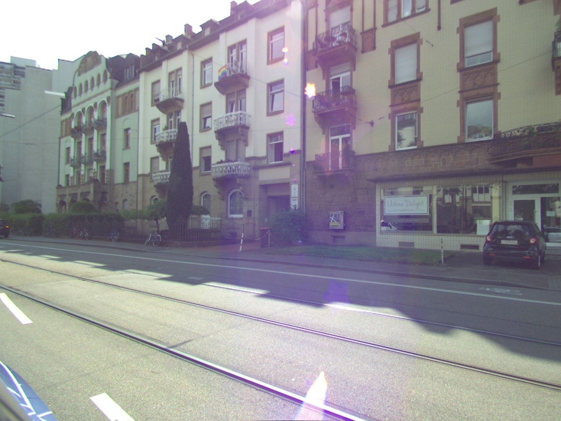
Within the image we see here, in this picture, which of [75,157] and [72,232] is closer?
[72,232]

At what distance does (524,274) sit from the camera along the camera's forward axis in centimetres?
1015

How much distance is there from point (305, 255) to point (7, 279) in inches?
387

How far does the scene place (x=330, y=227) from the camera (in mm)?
20354

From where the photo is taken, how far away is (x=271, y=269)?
38.9 feet

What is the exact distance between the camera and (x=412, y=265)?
1215 centimetres

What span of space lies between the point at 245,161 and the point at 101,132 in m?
22.9

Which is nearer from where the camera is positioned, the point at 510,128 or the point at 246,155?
the point at 510,128

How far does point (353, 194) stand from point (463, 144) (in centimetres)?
612

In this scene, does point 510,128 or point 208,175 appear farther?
point 208,175

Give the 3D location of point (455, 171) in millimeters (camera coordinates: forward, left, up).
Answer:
(16445, -8380, 1799)

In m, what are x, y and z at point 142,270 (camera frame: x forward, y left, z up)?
(11.46, 4.42, -1.88)

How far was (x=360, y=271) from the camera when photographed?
38.5 ft

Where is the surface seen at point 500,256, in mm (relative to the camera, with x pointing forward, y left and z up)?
(11485, -7393, -1508)

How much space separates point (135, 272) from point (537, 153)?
51.3 feet

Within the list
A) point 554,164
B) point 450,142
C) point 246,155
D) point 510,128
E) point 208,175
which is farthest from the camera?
point 208,175

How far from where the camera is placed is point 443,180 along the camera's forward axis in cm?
1677

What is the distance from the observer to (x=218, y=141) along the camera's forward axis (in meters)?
26.1

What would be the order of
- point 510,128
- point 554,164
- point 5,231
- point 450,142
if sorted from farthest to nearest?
point 5,231 > point 450,142 > point 510,128 > point 554,164

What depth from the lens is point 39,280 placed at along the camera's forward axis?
921cm

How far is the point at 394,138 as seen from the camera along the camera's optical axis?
1855cm

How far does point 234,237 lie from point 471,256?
16.1 meters

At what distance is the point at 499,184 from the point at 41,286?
1709 cm
